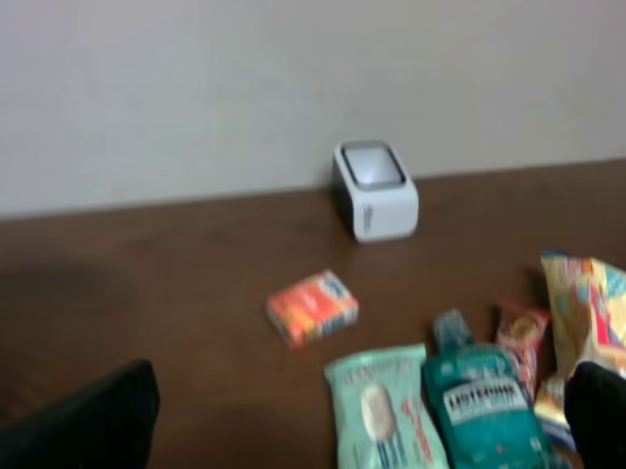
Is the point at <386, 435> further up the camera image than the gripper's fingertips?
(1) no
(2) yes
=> (1)
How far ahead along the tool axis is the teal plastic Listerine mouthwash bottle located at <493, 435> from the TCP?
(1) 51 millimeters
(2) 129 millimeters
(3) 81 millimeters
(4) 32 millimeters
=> (2)
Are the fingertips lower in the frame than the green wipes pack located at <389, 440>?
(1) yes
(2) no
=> (2)
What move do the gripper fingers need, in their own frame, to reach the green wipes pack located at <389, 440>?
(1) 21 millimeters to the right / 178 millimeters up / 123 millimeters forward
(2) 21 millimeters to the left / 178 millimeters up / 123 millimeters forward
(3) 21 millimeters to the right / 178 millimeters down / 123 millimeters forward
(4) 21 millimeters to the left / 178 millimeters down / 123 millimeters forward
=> (3)
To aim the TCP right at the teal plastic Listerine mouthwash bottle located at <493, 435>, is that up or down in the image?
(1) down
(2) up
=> (1)
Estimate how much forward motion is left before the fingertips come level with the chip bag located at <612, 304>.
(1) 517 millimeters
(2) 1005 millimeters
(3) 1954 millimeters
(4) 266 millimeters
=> (4)
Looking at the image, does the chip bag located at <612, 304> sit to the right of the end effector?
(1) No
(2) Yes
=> (2)
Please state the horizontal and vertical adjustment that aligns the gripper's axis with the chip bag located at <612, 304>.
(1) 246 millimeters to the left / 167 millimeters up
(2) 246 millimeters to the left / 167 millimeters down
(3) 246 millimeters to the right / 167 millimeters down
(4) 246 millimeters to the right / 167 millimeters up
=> (3)
